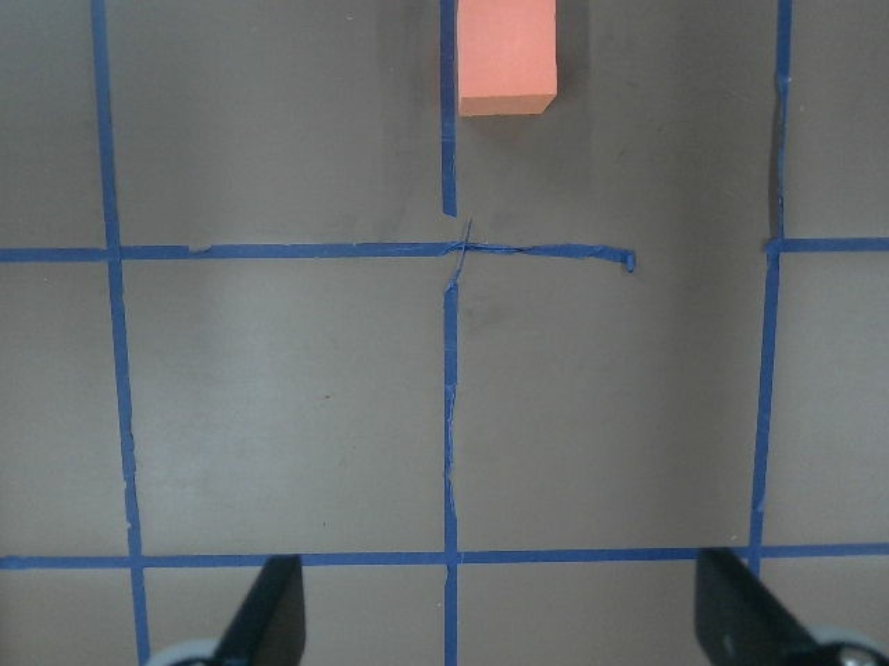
The distance from the gripper fingertips to the orange block is what?
around 13.4 inches
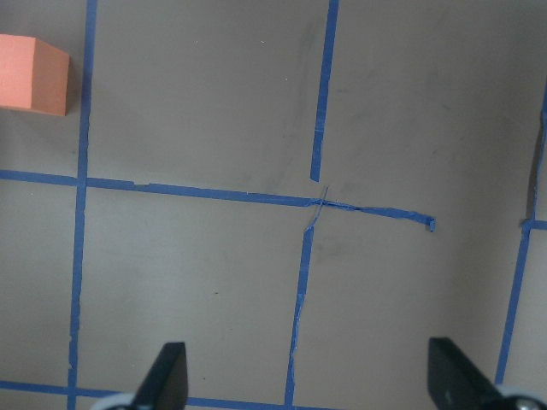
The distance from the gripper fingertips to the orange block is what?
around 13.7 inches
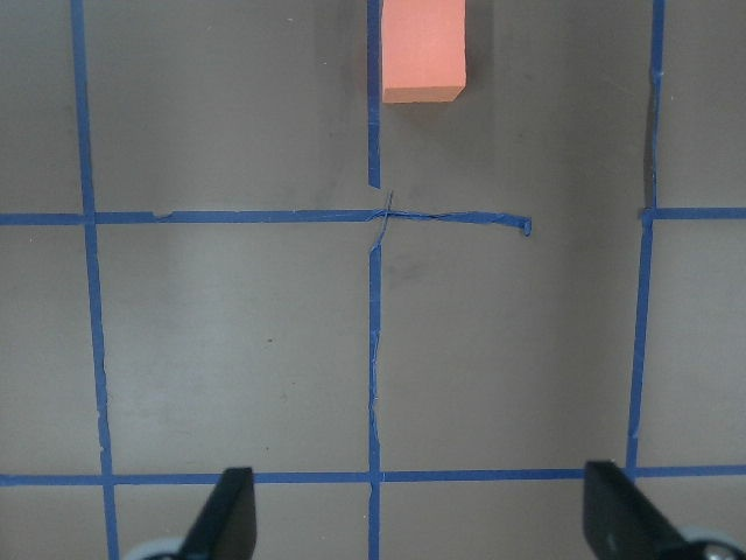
The distance from the gripper fingertips to the orange block is what?
around 13.2 inches
